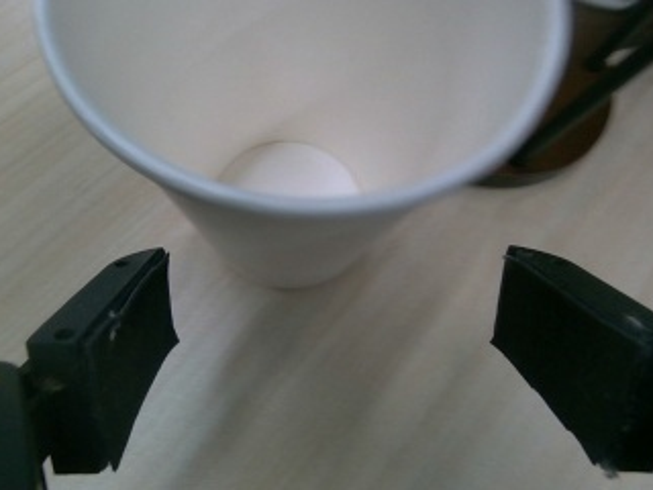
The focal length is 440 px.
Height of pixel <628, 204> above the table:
0.00 metres.
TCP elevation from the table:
0.05 metres.
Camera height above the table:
0.16 metres.
